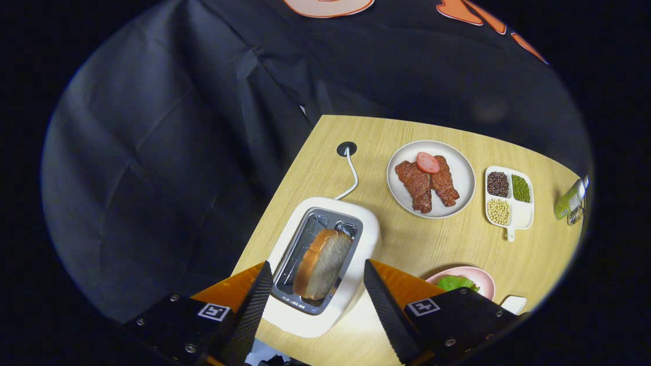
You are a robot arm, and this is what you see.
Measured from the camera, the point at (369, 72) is 53 centimeters away.
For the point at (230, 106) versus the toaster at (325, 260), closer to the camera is the toaster at (325, 260).
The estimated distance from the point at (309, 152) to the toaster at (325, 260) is 44 centimeters.
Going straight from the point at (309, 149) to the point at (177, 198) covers 49 centimeters.
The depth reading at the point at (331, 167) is 51 centimeters.
